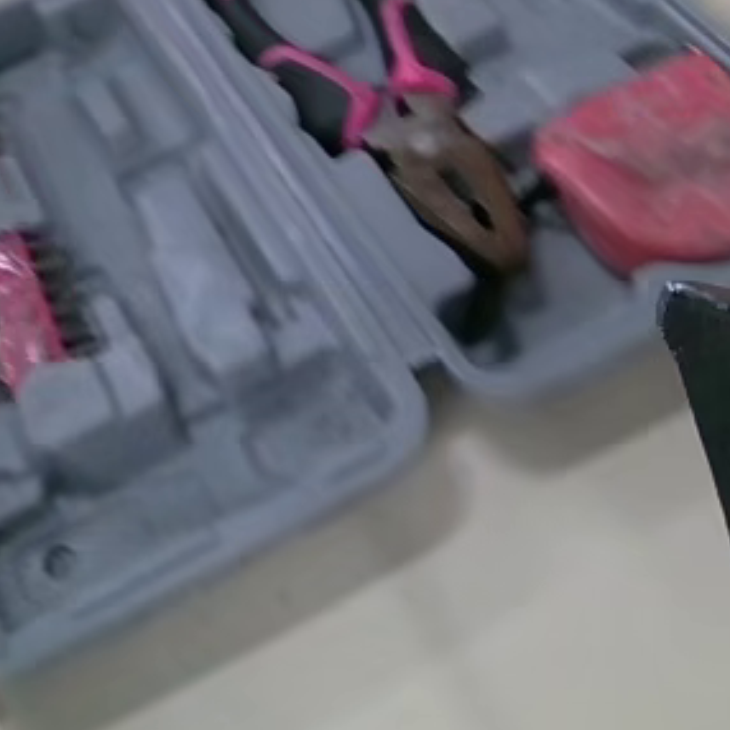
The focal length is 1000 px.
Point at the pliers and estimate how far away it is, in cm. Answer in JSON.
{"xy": [435, 162], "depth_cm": 26.8}
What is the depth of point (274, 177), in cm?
27.0
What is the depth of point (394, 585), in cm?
22.1
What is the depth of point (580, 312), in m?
0.249
